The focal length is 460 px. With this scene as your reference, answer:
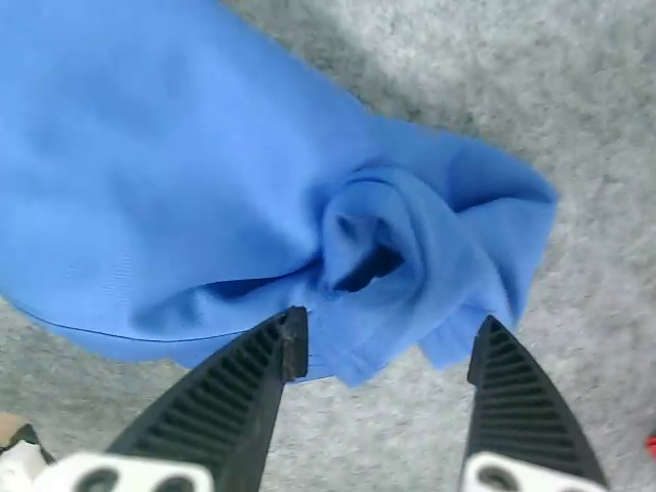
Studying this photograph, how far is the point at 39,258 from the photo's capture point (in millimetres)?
157

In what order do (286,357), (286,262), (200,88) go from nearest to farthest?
(286,357), (200,88), (286,262)

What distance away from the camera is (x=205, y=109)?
15.0 cm

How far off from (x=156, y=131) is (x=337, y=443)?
0.596 feet

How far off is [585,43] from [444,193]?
74 millimetres

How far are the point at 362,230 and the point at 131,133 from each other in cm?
8.2

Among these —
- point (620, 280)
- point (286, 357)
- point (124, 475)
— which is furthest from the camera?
point (620, 280)

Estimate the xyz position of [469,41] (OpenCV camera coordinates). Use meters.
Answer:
(0.048, -0.074, 0.168)

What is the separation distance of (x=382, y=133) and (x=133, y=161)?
8.5 centimetres

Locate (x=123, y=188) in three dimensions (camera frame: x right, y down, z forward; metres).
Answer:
(-0.072, -0.020, 0.155)

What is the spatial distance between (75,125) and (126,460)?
0.119 m

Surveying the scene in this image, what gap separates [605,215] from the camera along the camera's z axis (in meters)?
0.194

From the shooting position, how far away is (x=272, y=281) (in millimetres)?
173

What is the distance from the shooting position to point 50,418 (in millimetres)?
242

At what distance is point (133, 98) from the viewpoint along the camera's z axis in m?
0.150

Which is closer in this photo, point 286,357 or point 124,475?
point 124,475

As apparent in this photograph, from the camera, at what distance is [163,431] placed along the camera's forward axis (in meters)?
0.084

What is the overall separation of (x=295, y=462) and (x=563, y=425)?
7.88 inches

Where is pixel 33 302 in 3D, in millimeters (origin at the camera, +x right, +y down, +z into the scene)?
(-106, 20, 161)

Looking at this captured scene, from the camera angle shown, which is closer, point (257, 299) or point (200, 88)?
point (200, 88)

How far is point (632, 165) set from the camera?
18.6 centimetres

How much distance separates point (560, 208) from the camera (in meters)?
0.193
